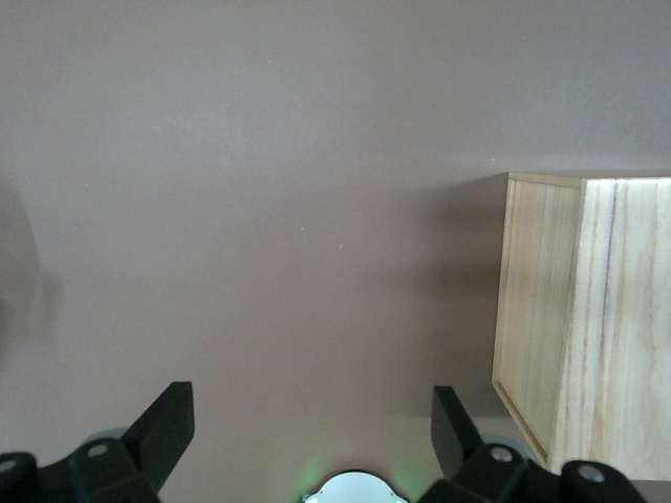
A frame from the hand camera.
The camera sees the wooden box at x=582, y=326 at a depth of 16.7 in.
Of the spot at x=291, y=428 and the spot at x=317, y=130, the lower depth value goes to the spot at x=317, y=130.
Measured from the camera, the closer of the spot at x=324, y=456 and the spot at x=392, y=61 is the spot at x=392, y=61.
